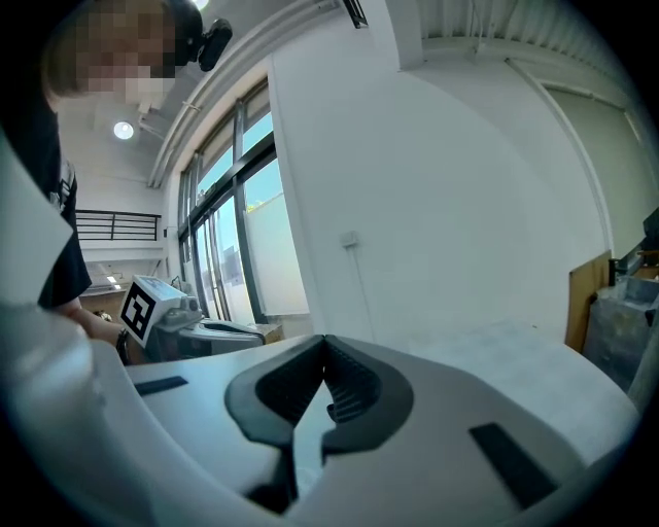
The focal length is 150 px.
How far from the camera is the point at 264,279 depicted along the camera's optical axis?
162.7 centimetres

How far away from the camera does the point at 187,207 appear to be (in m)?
2.523

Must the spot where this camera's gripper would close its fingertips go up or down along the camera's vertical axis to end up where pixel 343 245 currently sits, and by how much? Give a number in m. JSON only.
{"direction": "up", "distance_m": 0.137}

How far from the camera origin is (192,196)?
2456 mm

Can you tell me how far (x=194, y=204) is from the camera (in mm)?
2419

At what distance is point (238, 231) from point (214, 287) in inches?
41.59

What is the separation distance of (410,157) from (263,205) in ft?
4.834

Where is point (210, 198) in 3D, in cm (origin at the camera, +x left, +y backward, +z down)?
(179.7, -194.2, -94.1)

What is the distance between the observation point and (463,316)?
0.638 meters

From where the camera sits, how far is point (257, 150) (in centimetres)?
151.0

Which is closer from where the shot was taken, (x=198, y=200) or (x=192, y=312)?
(x=192, y=312)

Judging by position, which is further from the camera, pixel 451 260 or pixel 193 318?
pixel 451 260

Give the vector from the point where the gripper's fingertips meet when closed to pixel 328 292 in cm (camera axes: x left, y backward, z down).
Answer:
(-0.8, -84.4, 15.2)

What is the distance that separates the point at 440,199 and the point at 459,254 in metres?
0.302

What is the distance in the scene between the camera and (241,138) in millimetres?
1811

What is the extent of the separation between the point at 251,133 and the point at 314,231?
6.852ft

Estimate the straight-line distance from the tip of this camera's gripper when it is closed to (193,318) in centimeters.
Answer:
20.5

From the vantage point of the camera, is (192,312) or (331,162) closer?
(192,312)

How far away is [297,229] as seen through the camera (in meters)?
1.011

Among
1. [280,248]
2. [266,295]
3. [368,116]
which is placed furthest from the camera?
[266,295]

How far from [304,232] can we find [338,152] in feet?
1.855

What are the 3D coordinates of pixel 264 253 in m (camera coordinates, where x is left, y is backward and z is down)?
(0.698, -1.607, -0.067)

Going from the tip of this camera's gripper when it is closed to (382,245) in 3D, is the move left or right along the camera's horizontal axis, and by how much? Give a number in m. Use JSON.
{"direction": "right", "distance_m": 0.298}

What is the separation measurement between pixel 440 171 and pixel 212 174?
318.2cm

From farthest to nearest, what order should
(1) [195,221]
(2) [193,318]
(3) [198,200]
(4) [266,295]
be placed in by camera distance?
(1) [195,221] → (3) [198,200] → (4) [266,295] → (2) [193,318]

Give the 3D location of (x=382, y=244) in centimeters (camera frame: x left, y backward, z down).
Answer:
(-29.1, -81.3, -8.4)

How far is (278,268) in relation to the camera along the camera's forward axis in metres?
1.525
